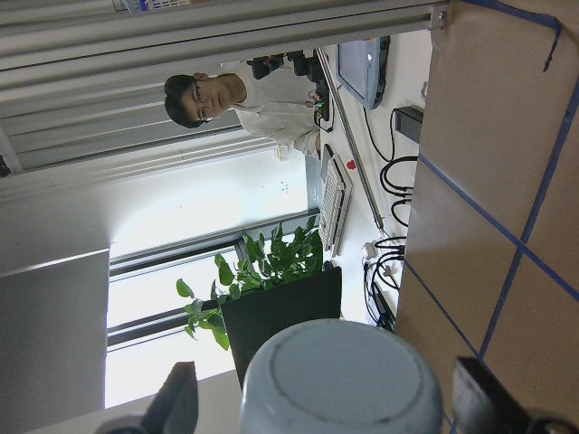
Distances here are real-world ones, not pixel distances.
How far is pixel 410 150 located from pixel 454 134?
27.3cm

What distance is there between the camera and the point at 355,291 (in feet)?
4.714

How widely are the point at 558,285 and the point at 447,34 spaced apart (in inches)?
13.23

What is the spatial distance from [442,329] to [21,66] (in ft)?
2.393

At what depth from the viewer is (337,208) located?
131.8 cm

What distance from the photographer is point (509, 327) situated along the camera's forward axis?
0.570 m

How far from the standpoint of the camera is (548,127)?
16.95 inches

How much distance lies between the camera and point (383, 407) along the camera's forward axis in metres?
0.105

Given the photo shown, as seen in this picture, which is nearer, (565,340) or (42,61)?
(42,61)

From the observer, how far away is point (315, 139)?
1.721 m

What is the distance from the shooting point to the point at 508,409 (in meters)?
0.111

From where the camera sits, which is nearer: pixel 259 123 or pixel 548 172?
pixel 548 172

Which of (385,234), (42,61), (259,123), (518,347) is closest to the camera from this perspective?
(42,61)

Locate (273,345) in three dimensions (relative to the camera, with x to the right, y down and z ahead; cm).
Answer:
(-0.5, 3.9, 12.7)

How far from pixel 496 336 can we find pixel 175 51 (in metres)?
0.569

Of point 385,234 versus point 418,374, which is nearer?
point 418,374

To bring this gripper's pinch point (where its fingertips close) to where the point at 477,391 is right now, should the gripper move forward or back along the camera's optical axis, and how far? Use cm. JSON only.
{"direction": "back", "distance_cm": 3.5}

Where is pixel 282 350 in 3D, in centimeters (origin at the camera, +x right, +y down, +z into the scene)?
(-0.3, 4.0, 12.5)

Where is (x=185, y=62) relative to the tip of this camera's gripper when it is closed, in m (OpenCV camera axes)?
(-0.130, -0.229, 0.308)

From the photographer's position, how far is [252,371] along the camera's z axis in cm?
12.1

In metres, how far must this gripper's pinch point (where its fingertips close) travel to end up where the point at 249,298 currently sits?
0.865

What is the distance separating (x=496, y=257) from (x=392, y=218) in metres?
0.450

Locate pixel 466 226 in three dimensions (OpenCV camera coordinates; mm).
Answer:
(254, 14, 610)

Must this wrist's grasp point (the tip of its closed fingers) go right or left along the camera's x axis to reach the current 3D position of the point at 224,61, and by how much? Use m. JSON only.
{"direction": "left", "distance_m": 0.088}

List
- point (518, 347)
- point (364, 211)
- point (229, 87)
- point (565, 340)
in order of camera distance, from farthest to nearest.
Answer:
1. point (229, 87)
2. point (364, 211)
3. point (518, 347)
4. point (565, 340)

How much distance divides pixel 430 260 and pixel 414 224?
6.9cm

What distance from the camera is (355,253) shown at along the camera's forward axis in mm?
1358
